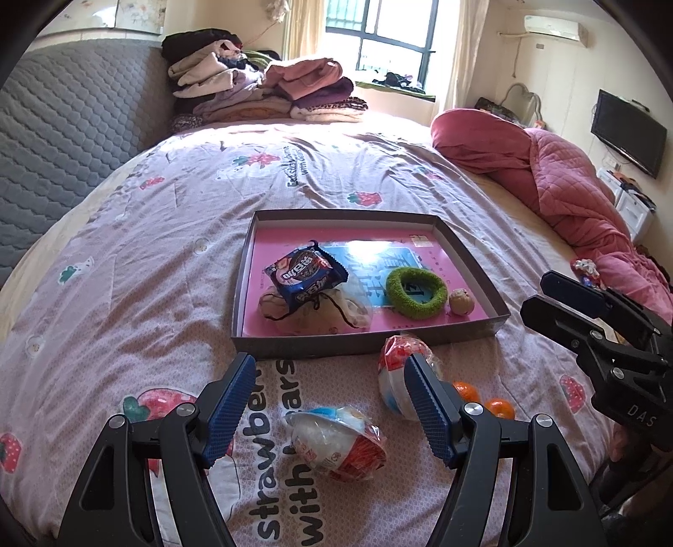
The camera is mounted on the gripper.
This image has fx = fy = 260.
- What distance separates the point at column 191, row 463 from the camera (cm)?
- around 5.1 centimeters
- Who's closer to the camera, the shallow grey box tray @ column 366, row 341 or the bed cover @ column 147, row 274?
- the shallow grey box tray
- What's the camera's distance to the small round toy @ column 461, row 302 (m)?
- around 0.268 meters
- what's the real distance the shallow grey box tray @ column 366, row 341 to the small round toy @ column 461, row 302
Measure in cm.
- around 12.6 centimeters
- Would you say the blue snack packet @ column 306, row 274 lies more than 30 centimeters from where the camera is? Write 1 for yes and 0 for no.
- 0
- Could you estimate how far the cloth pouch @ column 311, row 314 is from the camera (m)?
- around 0.233 meters
